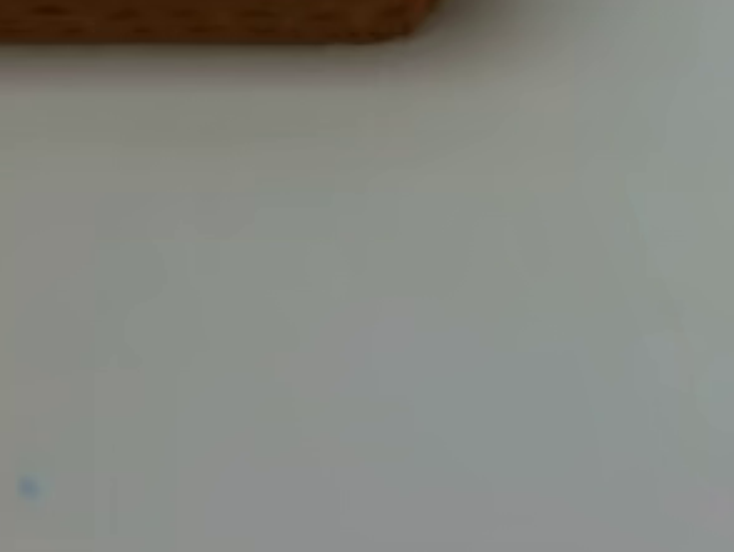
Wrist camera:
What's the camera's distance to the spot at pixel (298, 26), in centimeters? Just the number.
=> 51.5
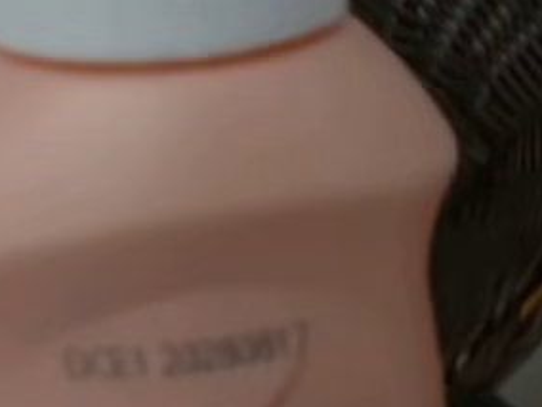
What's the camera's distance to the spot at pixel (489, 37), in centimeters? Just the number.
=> 40.6
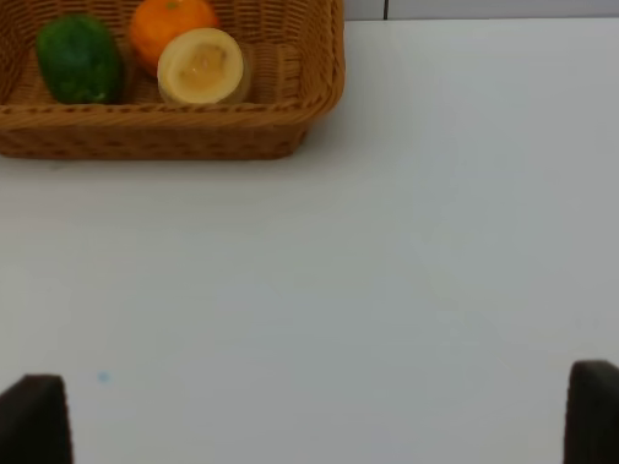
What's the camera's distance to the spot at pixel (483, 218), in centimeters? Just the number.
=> 48.7
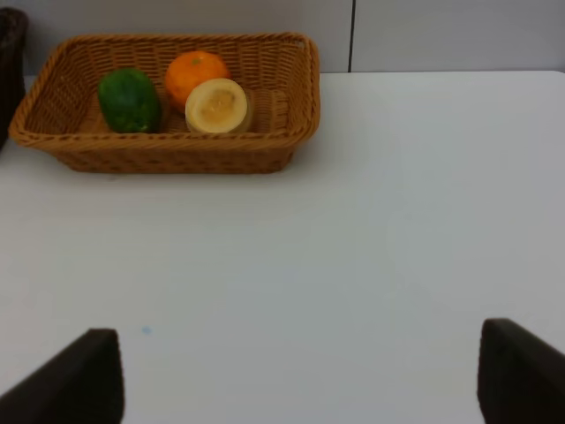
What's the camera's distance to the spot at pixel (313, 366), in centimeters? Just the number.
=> 38.5
